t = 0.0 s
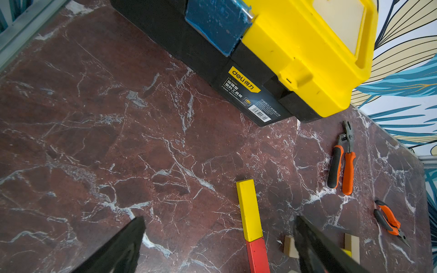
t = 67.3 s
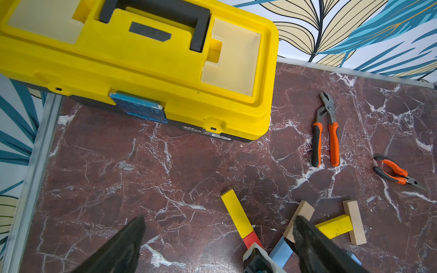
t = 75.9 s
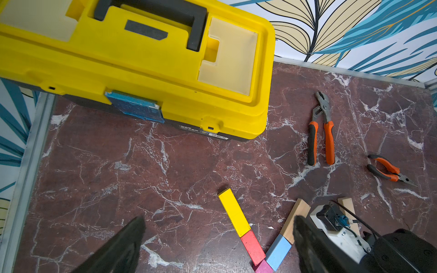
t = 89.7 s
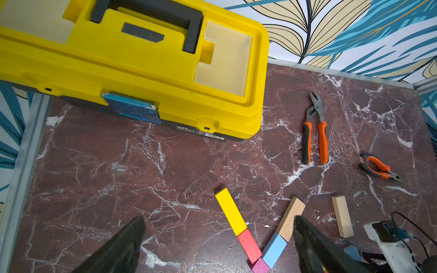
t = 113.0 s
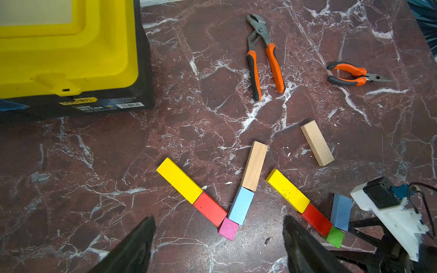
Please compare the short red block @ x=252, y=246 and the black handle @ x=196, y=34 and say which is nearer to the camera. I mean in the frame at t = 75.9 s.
The black handle, by the look of it.
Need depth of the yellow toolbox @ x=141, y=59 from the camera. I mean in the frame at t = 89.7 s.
Somewhere near 7.2 in.
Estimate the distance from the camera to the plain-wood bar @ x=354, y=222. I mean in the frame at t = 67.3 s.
That's 14.5 in.
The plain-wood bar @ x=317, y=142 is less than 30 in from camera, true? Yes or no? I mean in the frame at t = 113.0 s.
Yes.
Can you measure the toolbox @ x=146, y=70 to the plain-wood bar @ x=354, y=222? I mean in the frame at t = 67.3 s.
They're about 20.7 in apart.
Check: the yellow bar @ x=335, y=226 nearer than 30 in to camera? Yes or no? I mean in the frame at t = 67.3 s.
Yes.
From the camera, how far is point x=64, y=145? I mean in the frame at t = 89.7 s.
Maybe 11.9 in.
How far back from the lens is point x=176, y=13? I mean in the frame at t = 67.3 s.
The camera is 8.1 in from point x=176, y=13.
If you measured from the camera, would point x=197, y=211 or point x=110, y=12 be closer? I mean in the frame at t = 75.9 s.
Point x=110, y=12 is nearer.
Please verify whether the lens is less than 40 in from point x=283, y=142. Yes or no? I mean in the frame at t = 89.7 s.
Yes.
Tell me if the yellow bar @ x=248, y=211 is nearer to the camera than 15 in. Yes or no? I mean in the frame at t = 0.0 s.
Yes.
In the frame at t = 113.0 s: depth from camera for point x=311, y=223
Somewhere near 11.9 in.
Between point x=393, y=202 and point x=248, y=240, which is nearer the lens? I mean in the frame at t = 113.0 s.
Point x=393, y=202.
